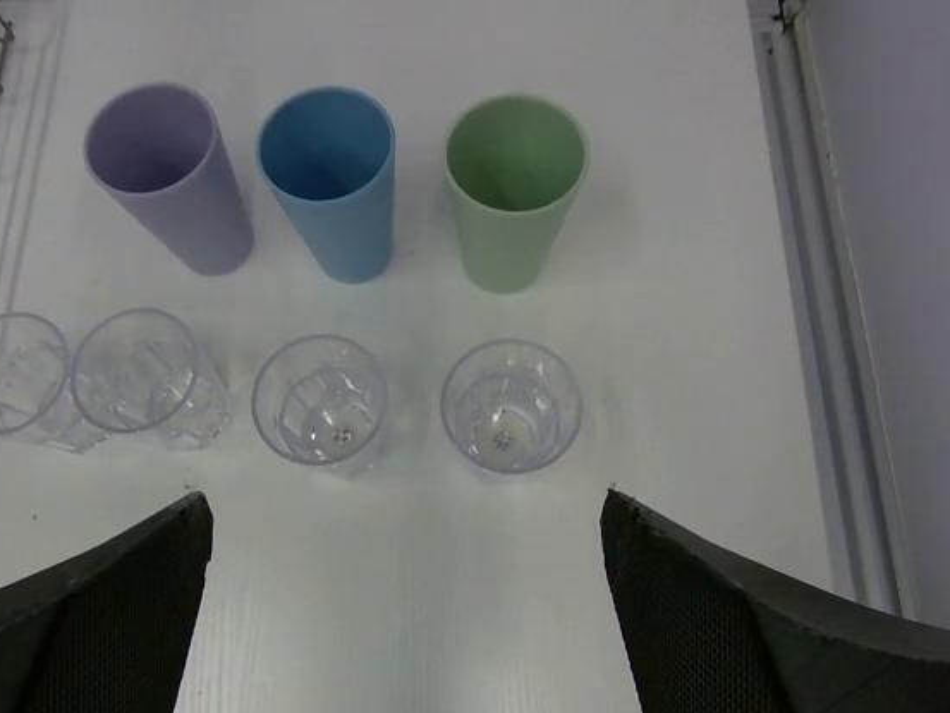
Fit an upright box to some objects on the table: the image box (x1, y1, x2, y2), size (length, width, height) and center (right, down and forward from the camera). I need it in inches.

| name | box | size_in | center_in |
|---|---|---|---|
| green plastic cup | [445, 94, 589, 294] | [3.4, 3.3, 5.0] | [1.0, -3.9, 18.7] |
| blue plastic cup | [258, 88, 395, 283] | [3.4, 3.3, 5.1] | [-3.7, -4.3, 18.7] |
| purple plastic cup | [84, 82, 254, 275] | [3.4, 3.3, 5.0] | [-8.1, -4.6, 18.7] |
| clear drinking glass | [70, 308, 230, 448] | [3.3, 3.0, 3.3] | [-8.4, 0.8, 17.5] |
| clear drinking glass | [440, 340, 582, 474] | [3.8, 3.7, 0.6] | [1.0, 1.3, 19.0] |
| clear drinking glass | [251, 335, 388, 474] | [3.1, 2.7, 3.1] | [-3.8, 1.4, 17.5] |

